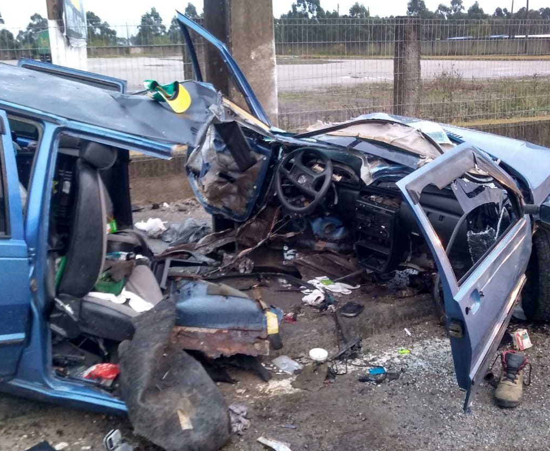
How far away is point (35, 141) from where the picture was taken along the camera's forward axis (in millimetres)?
3443

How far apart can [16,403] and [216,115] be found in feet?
6.92

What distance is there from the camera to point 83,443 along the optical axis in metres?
3.10

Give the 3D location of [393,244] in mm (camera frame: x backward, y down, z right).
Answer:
(-4357, 137, 833)

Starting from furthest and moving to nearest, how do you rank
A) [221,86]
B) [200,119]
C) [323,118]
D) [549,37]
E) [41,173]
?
[549,37]
[323,118]
[221,86]
[200,119]
[41,173]

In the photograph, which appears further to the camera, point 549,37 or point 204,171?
point 549,37

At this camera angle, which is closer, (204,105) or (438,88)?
(204,105)

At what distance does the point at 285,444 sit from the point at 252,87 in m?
5.31

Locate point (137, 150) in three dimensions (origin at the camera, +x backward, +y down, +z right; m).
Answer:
(-3.07, -0.38, -0.69)

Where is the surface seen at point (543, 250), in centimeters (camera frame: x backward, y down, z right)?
(-425, 17, 184)

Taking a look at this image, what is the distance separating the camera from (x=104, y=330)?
3178mm

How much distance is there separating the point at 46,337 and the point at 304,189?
2.24 metres

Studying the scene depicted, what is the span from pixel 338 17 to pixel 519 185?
5299 mm

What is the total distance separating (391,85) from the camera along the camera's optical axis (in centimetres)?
929

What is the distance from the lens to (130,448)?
3.01 metres

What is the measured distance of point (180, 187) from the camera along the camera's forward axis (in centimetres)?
798

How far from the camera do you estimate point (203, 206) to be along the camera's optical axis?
205 inches

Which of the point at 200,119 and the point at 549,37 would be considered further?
the point at 549,37

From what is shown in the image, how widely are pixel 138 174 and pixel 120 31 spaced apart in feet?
5.71

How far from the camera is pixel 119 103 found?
3.47 meters

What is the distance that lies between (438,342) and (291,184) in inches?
63.2

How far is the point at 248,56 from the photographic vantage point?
24.3ft

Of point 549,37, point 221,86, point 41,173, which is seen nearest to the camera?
point 41,173
